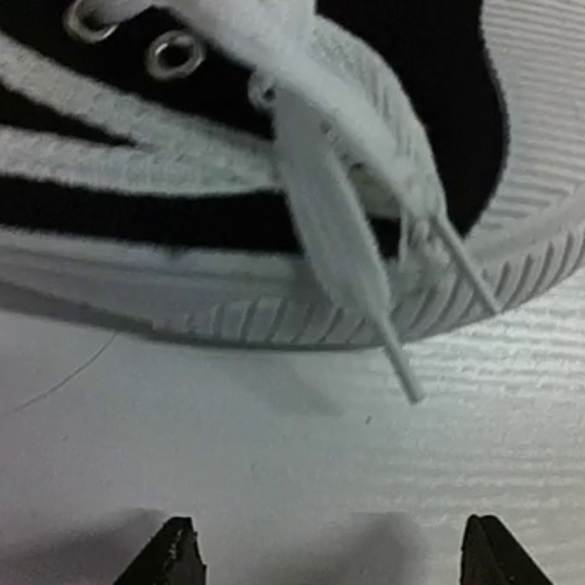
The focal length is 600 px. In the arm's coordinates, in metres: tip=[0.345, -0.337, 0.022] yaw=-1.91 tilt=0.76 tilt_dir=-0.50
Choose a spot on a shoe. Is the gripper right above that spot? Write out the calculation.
Shoe: at (232, 91)
Going straight down, the gripper lands at: (323, 534)
Offset right in the picture ≈ -0.019 m
Offset up in the picture ≈ 0.066 m
Picture right, in the arm's axes = (cos(yaw), sin(yaw)) = (cos(-1.91), sin(-1.91)) = (-0.333, -0.943)
Picture up, in the arm's axes = (-sin(yaw), cos(yaw)) = (0.943, -0.333)
Move = offset right × picture right + offset up × picture up = -0.019 × (-0.333, -0.943) + 0.066 × (0.943, -0.333) = (0.069, -0.004) m
Target = tip + move = (0.345, -0.337) + (0.069, -0.004) = (0.414, -0.341) m
Distance to move = √(0.069² + (-0.004)²) = 0.069 m
Lined up (within 0.02 m)? 0.069 ≥ 0.02, so no
